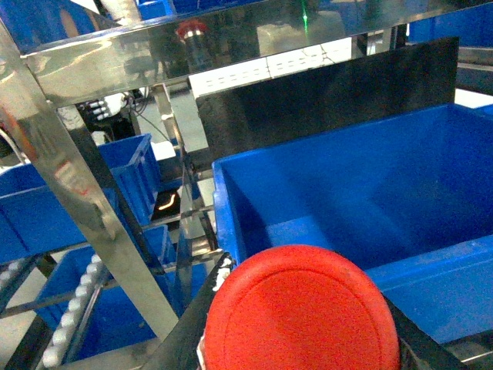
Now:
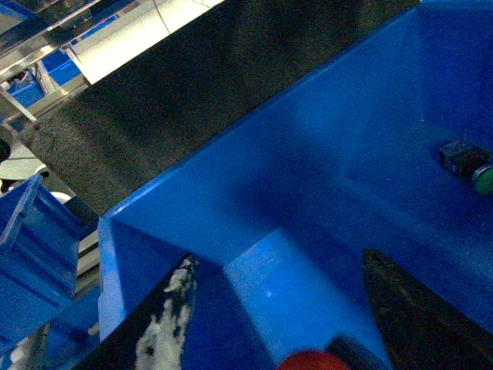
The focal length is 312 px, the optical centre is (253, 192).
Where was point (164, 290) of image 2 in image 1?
on the gripper
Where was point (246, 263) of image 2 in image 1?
[282, 228]
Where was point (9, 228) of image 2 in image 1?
[136, 156]
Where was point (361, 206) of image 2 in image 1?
[372, 218]
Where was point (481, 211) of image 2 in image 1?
[448, 241]
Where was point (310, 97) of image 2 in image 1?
[361, 136]
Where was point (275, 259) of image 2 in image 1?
[303, 231]
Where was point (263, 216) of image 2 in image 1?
[305, 202]
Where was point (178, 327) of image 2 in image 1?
on the gripper
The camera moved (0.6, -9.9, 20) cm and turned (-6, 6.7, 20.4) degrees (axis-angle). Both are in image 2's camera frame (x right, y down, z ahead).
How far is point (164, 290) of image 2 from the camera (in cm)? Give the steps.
Same point in image 1: it moves with the camera, so can't triangulate
Estimated depth ~ 7.8 cm
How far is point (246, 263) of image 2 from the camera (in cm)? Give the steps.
Same point in image 1: (282, 228)
Lens distortion: small
Without the rotation = (282, 228) rotated by (6, -6.7, -20.4) degrees = (251, 190)
Shift in y = 190 - 263 = -73 px
Pixels from centre = 190 - 192 = -2 px
Depth = (focal length * move down - pixels from centre * move ahead) / shift = (312 * (-9.9) - (-2) * 20) / (-73) = (-3088.8 - (-40)) / (-73) = -3048.8 / (-73) = 41.8 cm
